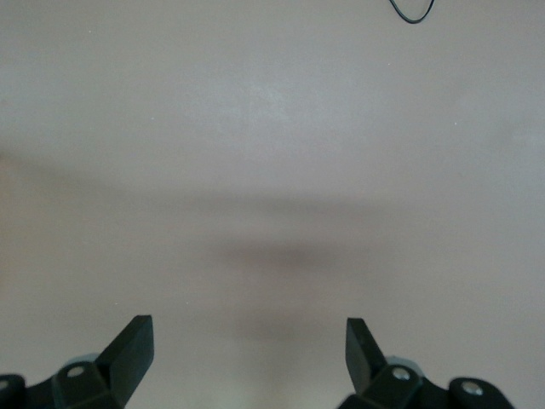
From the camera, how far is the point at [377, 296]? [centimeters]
60.8
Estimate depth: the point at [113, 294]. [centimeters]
60.6
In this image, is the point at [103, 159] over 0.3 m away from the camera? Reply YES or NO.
YES
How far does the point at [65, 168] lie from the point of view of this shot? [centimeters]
56.2
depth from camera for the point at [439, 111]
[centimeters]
54.8
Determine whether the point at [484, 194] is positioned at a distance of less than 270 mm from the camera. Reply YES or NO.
NO
